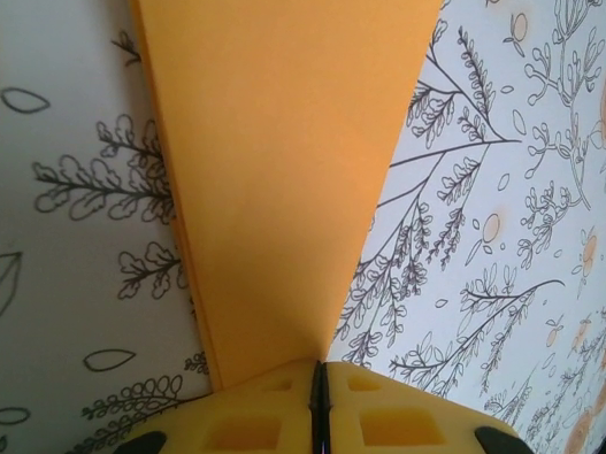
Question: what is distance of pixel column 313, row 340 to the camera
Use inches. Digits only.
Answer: 3.5

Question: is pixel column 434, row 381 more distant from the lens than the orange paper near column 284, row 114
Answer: Yes

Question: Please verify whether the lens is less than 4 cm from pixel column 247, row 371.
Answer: No

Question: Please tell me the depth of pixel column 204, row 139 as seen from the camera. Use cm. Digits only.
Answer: 6.5

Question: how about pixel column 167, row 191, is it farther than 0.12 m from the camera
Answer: No

